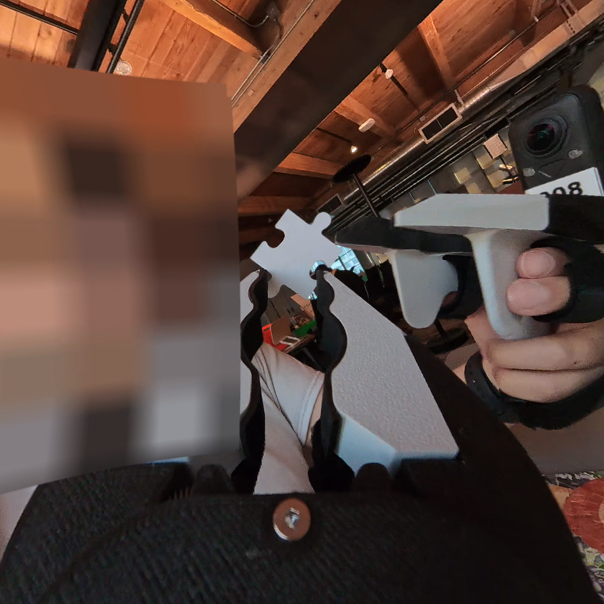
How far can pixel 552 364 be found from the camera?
0.518 ft

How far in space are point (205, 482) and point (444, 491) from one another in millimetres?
44

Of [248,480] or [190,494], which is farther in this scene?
[248,480]

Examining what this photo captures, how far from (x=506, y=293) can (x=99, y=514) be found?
0.155m

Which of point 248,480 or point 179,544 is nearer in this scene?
point 179,544

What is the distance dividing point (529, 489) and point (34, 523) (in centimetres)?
8.7

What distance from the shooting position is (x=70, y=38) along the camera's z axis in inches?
82.96

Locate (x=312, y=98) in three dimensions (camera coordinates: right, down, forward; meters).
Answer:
(0.109, -2.037, 3.145)

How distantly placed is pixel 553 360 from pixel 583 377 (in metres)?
0.020

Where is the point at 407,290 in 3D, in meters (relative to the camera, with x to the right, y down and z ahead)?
(0.058, -0.006, 0.172)

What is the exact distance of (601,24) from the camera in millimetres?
4614

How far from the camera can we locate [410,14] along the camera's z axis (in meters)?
2.753

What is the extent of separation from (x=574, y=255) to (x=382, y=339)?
0.110m

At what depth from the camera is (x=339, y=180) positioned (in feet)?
10.321

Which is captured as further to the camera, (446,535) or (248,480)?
(248,480)

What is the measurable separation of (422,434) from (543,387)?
13.9 centimetres

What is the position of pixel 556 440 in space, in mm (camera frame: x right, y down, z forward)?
(280, 153, 350)

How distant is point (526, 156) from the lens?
0.675ft

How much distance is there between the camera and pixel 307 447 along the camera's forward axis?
16.89 inches

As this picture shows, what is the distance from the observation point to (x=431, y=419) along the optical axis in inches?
2.79

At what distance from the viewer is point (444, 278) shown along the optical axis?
0.180 metres
